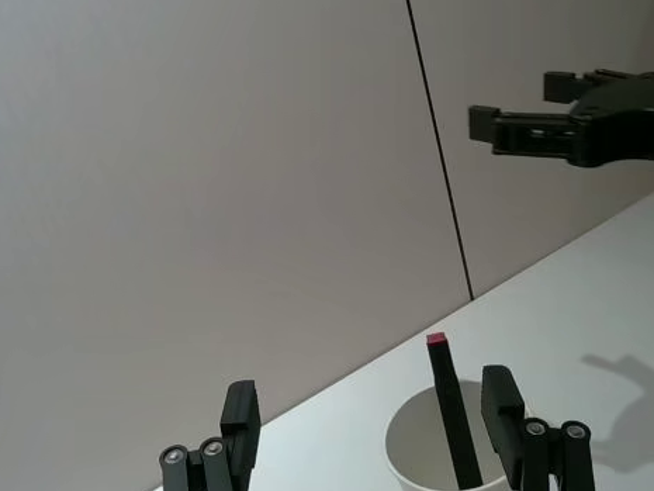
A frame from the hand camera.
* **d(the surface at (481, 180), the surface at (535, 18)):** 0.185m.
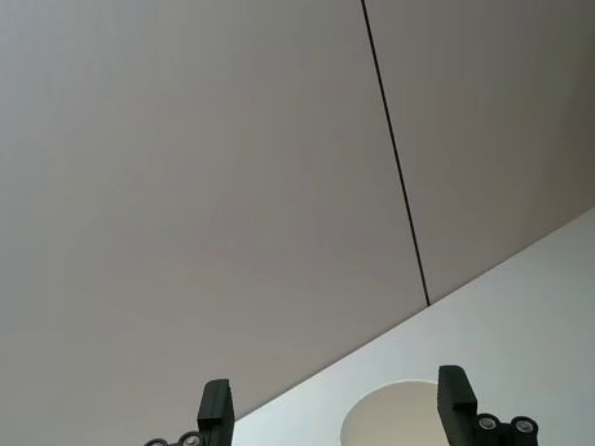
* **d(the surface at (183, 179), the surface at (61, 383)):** 0.205m.
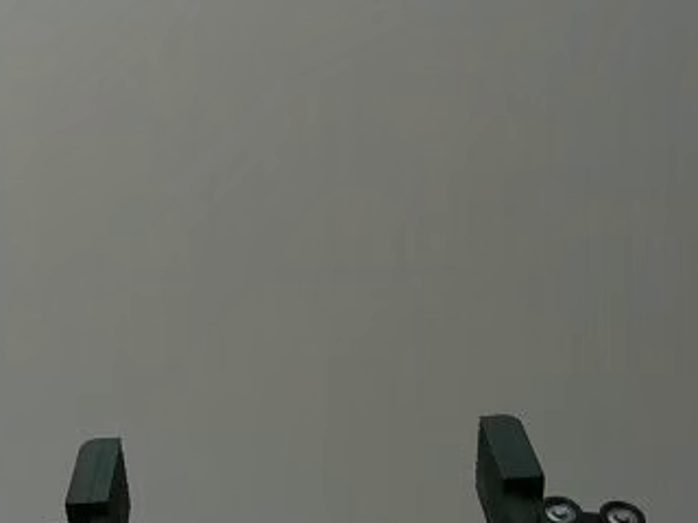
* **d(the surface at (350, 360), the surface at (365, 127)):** 0.088m.
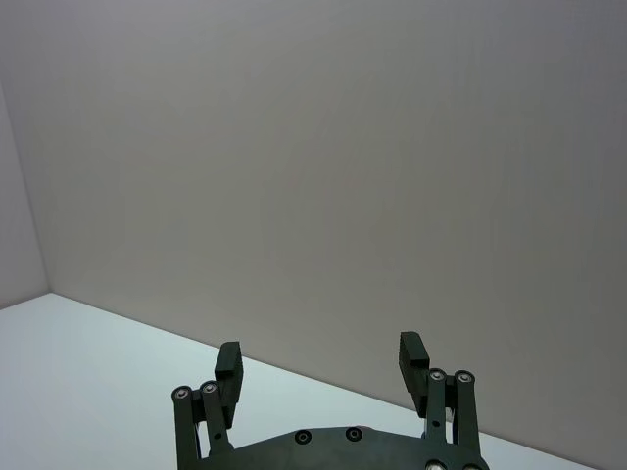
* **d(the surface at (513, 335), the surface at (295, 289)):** 0.239m.
